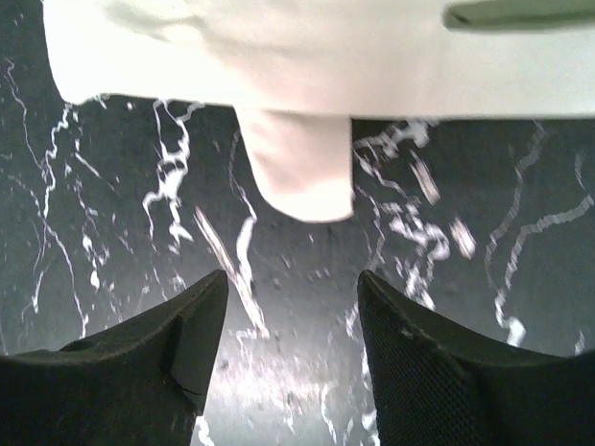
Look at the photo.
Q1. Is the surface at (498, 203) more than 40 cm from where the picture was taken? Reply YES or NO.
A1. NO

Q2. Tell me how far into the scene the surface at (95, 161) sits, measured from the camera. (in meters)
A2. 0.204 m or so.

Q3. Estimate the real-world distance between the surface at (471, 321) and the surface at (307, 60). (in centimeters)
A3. About 15.3 cm apart.

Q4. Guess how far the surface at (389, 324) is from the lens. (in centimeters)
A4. Estimated at 10.0 cm.

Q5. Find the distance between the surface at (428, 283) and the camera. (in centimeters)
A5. Maybe 19.2 cm.

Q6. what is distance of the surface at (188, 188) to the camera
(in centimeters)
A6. 19.9 cm from the camera.

